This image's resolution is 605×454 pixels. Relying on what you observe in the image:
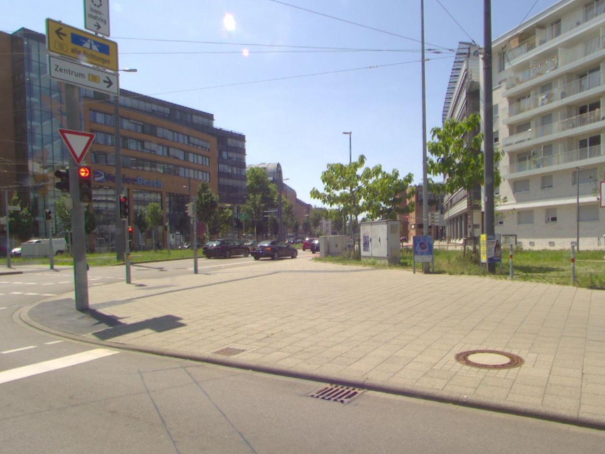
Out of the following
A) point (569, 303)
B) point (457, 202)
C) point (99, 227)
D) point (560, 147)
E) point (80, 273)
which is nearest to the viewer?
point (569, 303)

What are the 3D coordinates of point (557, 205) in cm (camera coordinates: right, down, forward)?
(2387, -187, 4283)

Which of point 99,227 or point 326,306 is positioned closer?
point 326,306

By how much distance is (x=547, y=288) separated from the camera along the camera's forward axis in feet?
35.6

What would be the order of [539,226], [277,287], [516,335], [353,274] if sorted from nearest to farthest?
1. [516,335]
2. [277,287]
3. [353,274]
4. [539,226]

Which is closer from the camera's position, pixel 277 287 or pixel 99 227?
pixel 277 287

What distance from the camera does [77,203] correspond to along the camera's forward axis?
4772 cm

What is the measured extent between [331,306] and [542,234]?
1647 inches

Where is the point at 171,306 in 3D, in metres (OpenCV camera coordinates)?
(-2.96, 1.72, 10.46)

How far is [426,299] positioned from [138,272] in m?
17.4

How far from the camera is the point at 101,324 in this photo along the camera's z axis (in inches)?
344

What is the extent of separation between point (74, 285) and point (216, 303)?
892 centimetres

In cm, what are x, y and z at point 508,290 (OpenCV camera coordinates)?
(493, 145, 1087)

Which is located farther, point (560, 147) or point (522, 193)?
point (522, 193)

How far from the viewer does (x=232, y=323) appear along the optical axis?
27.0ft

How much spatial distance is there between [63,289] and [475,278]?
532 inches

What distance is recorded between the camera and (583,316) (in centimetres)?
748

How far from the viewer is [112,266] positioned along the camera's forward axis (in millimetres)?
27098

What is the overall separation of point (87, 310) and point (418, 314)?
7280 mm

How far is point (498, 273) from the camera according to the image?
14981 mm

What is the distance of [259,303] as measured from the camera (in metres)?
10.2

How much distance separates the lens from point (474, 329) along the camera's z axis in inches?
277

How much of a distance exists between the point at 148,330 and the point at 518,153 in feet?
156
